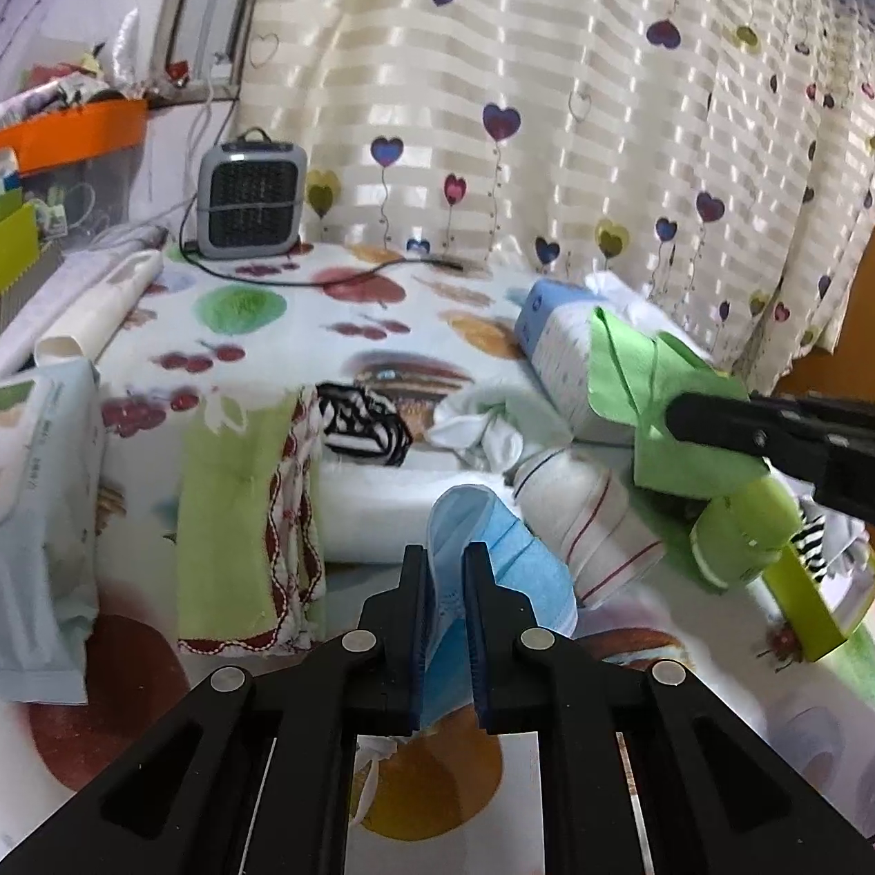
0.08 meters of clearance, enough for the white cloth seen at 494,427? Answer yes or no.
yes

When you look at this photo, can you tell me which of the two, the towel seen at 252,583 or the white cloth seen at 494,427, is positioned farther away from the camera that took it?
the white cloth

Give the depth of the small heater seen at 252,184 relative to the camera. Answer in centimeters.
34.9 centimeters

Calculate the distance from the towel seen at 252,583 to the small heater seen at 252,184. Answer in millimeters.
411 millimeters

